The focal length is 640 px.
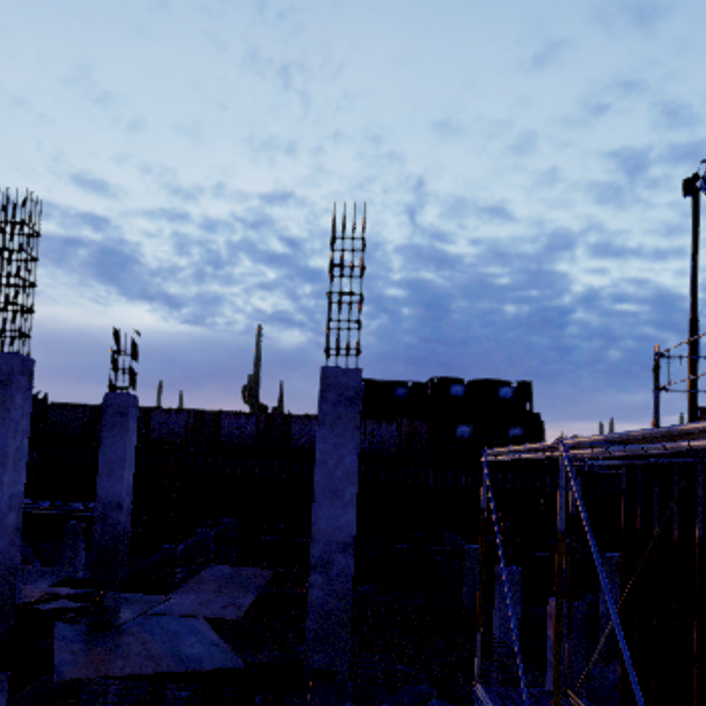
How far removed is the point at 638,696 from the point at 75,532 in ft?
73.8

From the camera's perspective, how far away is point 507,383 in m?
39.0

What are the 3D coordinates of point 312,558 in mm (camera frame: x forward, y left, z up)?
(8586, 566, -2871)

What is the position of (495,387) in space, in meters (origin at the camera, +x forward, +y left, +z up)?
(38.97, -8.42, -2.32)

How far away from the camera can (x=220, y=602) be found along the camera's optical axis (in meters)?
11.8

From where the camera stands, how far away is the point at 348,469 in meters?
8.82

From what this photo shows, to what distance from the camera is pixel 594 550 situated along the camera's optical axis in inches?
234

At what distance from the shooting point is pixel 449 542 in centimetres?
2794

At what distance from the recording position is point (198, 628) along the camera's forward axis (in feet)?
32.3

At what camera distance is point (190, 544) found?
800 inches

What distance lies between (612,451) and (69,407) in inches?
1395

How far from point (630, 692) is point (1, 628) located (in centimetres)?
894

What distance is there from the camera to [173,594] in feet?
40.1

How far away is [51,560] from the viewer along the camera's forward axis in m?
29.6

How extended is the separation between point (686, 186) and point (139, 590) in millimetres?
24683

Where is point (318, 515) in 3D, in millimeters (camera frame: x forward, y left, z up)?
(8695, 487, -2302)

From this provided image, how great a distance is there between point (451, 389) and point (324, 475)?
30.8 metres

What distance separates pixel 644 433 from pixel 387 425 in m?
30.9
